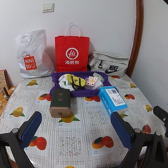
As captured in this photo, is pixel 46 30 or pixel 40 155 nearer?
pixel 40 155

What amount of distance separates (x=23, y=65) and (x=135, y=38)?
38.96 inches

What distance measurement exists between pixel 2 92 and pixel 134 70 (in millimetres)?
1353

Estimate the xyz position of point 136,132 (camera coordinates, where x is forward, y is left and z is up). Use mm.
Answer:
(65, -54, -47)

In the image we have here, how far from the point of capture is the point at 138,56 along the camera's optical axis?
2.334 feet

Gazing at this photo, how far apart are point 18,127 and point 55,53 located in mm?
497

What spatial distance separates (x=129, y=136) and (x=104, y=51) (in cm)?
74.9

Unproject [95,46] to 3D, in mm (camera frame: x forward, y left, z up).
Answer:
(676, -103, 319)

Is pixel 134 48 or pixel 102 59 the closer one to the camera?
pixel 102 59

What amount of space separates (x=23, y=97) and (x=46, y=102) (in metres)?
0.15

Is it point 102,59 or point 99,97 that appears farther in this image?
point 102,59

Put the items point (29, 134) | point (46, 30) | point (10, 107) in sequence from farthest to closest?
point (46, 30)
point (10, 107)
point (29, 134)

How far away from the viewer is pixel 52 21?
0.49 m

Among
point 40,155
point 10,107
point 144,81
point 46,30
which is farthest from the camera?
point 144,81

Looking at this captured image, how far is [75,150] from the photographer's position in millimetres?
229

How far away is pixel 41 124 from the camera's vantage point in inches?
11.20

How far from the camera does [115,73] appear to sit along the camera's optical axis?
0.67m

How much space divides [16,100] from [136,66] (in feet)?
3.39

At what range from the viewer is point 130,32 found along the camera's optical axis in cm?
63.7

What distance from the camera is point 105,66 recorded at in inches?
24.82

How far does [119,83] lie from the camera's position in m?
0.62

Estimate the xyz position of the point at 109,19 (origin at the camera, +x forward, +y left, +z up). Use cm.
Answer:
(55.1, -22.8, 54.4)

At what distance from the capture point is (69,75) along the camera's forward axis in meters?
0.47
